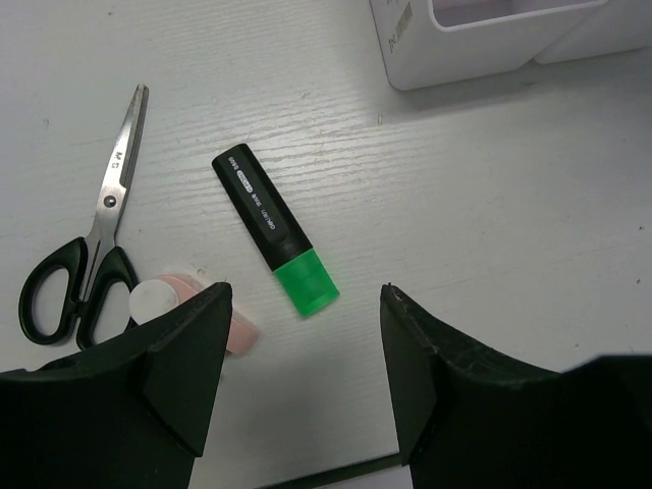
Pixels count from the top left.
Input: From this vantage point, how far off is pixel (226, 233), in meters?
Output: 0.238 meters
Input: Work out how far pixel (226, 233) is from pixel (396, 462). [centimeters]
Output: 17.3 centimeters
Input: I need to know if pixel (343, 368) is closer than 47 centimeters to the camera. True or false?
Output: true
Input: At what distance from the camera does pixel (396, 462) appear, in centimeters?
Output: 24.4 centimeters
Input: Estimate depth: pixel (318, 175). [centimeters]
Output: 24.4 centimeters
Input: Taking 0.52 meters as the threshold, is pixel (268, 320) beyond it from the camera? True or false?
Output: false
